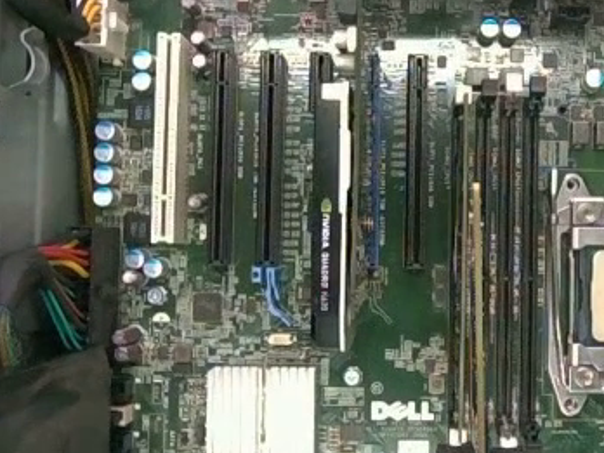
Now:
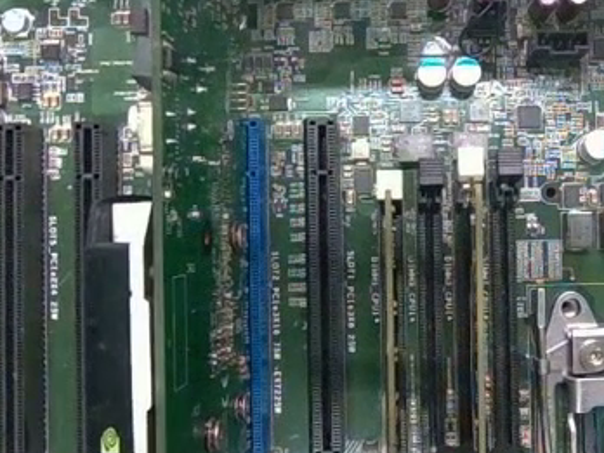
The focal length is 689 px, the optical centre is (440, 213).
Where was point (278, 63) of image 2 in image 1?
[389, 19]
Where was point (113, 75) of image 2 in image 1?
[282, 22]
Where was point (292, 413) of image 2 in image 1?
[391, 245]
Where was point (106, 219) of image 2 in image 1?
[317, 92]
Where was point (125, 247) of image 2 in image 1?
[337, 101]
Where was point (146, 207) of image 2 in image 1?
[345, 84]
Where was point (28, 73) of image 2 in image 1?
[228, 19]
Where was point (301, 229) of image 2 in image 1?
[402, 126]
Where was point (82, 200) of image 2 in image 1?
[266, 99]
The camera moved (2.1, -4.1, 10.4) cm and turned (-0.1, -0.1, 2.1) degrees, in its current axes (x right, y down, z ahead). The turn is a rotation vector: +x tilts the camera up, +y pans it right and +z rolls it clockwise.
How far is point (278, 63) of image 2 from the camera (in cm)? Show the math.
Match in image 1: (389, 19)
Lens distortion: small
With the camera's turn undone = (389, 19) rotated by (0.1, 0.1, -2.1) degrees = (383, 20)
Shift in x = 383 - 278 = 105 px
Pixels from centre = 383 - 440 = -57 px
Depth = (focal length × move right - pixels from centre × move ahead) / shift = (689 × 2.1 - (-57) × 10.4) / 105 = (1446.9 - (-592.8)) / 105 = 2039.7 / 105 = 19.4 cm
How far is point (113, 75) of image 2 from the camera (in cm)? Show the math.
Match in image 1: (282, 22)
Lens distortion: small
With the camera's turn undone = (282, 22) rotated by (0.1, 0.1, -2.1) degrees = (276, 27)
Shift in x = 276 - 113 = 163 px
Pixels from centre = 276 - 440 = -164 px
Depth = (focal length × move right - pixels from centre × move ahead) / shift = (689 × 2.1 - (-164) × 10.4) / 163 = (1446.9 - (-1705.6)) / 163 = 3152.5 / 163 = 19.3 cm
